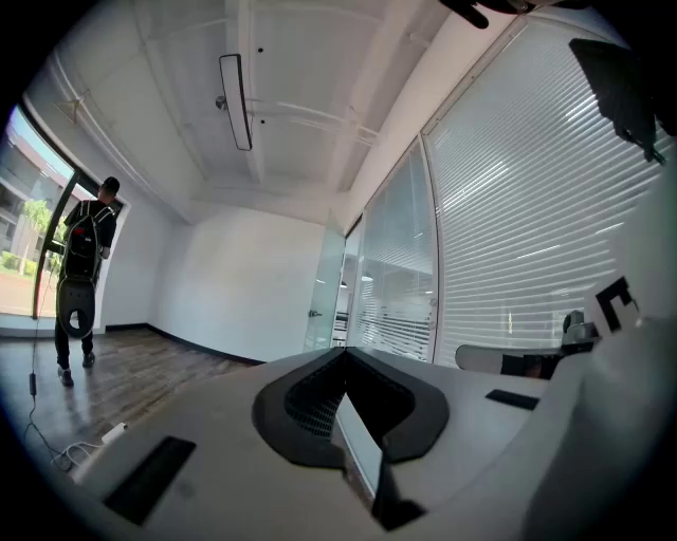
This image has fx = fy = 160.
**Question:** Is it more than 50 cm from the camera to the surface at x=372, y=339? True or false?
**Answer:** true

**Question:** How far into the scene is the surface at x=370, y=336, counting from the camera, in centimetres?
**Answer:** about 110.9 cm

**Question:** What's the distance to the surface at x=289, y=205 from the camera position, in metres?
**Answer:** about 2.796 m

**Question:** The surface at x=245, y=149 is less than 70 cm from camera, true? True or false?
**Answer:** false

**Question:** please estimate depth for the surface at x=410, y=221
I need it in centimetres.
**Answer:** about 92.1 cm

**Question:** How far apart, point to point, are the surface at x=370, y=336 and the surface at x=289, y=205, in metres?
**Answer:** about 2.676 m

